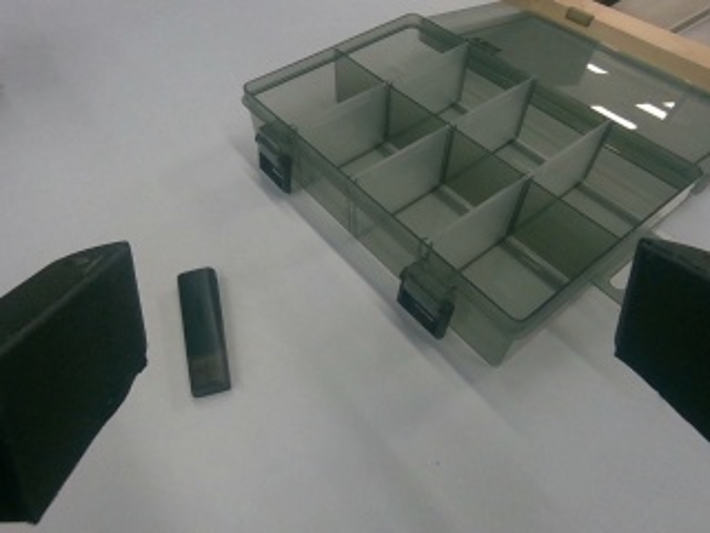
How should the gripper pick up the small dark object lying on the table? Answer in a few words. Gently, across its narrow sides
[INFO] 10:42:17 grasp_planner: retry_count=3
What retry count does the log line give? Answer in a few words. 3 retries
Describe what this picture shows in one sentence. A small dark stick-shaped object lies on a white surface beside an open, see-through compartment box, with two black gripper fingers at the edges of the view.
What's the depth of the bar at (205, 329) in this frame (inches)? 8 inches.
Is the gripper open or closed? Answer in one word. Open
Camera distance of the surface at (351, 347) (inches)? Maybe 8 inches.
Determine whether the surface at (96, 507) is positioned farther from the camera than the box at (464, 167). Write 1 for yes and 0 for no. 0
